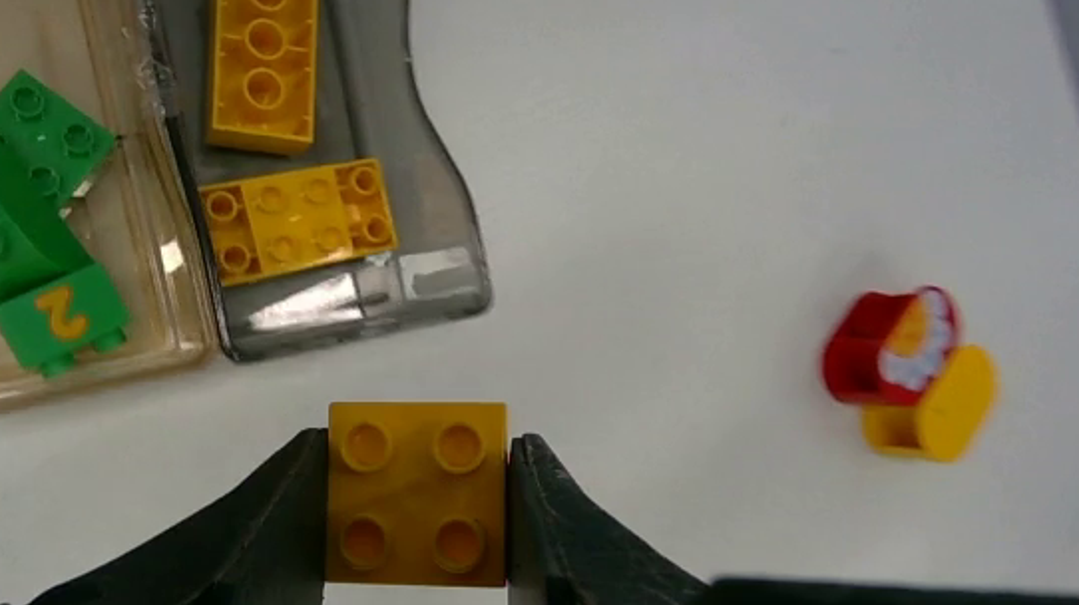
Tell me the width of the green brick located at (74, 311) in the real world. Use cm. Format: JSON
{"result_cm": 1.9}
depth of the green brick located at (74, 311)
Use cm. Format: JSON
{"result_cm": 21.2}
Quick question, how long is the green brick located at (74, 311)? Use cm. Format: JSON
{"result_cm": 3.0}
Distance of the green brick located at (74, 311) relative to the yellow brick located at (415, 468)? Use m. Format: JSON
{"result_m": 0.126}
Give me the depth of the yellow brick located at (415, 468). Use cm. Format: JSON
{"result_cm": 13.6}
